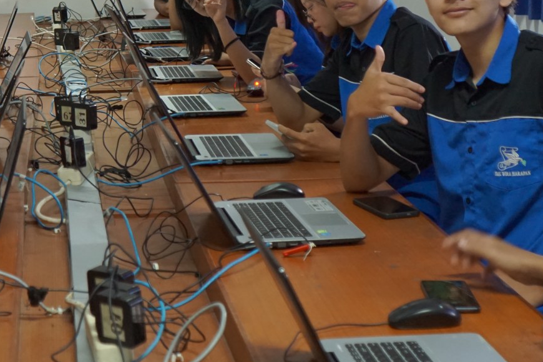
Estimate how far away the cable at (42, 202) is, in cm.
314.0
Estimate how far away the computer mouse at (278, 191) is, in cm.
302.8
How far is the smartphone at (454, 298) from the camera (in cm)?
226.4
